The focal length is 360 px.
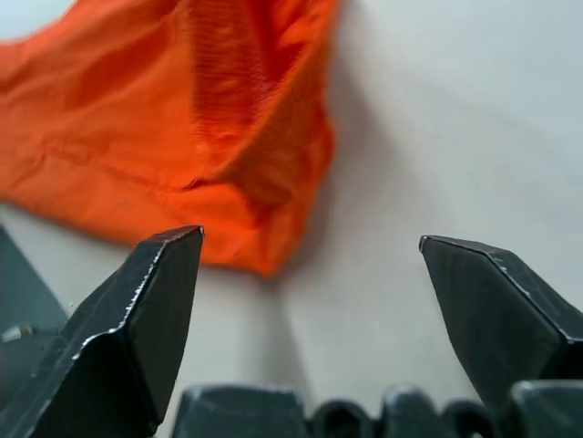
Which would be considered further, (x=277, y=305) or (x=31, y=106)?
(x=31, y=106)

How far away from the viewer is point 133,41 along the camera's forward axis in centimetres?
20.5

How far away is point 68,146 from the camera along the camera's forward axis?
0.193m

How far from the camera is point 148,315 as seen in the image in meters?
0.061

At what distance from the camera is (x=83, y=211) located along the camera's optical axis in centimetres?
17.5

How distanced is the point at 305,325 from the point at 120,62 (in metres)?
0.180

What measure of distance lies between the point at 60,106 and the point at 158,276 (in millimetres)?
194

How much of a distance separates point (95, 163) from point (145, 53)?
0.071 meters

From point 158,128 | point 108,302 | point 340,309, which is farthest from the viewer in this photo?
point 158,128

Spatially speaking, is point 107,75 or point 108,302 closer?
point 108,302

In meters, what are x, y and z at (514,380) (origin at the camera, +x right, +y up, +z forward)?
(0.042, -0.030, 0.065)

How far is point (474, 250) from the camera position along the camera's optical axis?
0.077 metres

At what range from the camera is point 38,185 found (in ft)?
0.616

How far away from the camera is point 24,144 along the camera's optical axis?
0.202 m

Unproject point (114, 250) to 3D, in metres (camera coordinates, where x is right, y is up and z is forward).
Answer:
(-0.082, -0.015, 0.169)

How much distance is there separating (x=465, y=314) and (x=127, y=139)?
177 mm

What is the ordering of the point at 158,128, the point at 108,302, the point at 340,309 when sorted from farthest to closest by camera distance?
the point at 158,128 > the point at 340,309 > the point at 108,302

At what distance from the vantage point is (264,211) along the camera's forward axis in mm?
132

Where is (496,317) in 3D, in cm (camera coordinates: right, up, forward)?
(4.1, -1.9, 6.9)

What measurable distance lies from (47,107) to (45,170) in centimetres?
4.4

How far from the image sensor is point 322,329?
0.130 m

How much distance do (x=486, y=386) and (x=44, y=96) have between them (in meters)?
0.255
